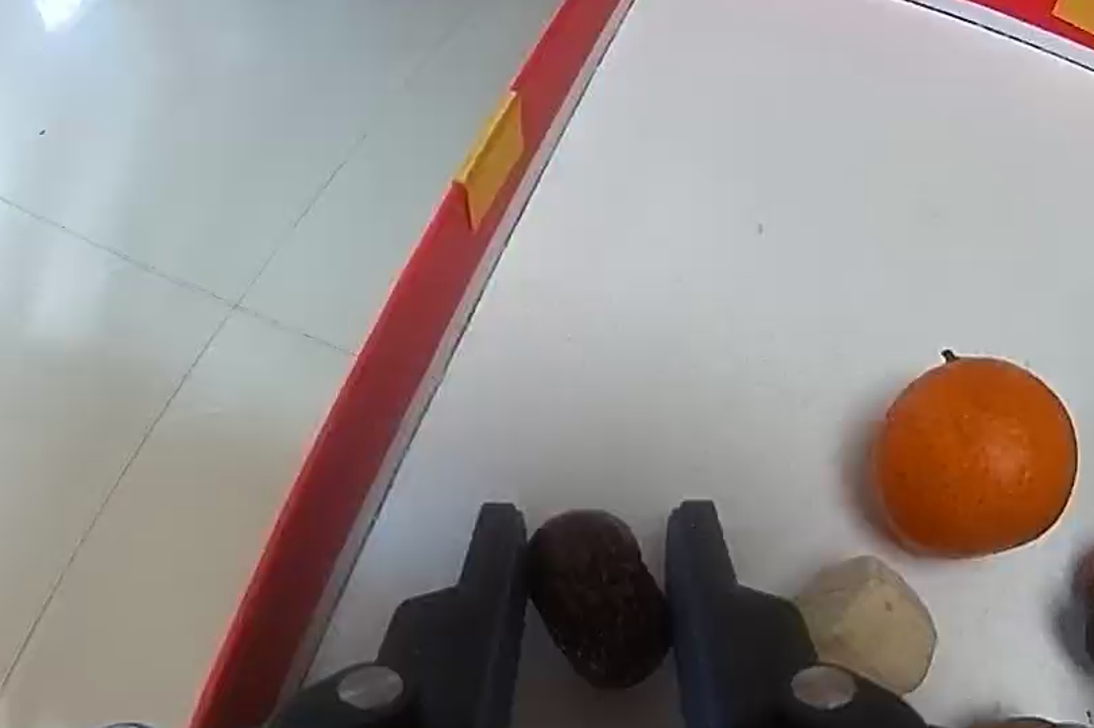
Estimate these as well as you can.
Cropping steadily from the right border, which object starts losing pixels first: the pale chunk near 869,624 or the dark red date near 596,600?
Answer: The pale chunk
The pale chunk near 869,624 sits toward which compass direction, west or east, if this photo was taken with the camera level and looking south?
Answer: West
